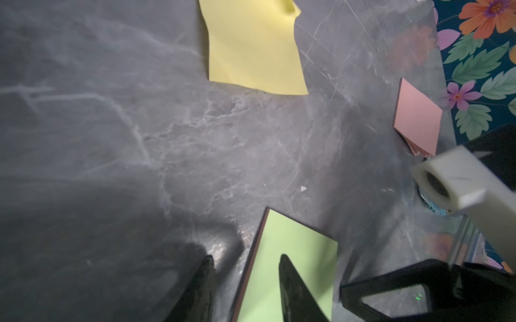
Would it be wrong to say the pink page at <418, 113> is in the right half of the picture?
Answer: no
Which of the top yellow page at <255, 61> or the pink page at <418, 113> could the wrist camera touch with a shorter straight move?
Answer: the top yellow page
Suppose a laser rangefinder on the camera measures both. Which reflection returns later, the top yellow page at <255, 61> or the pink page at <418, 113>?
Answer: the pink page
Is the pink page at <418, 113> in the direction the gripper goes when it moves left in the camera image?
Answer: no
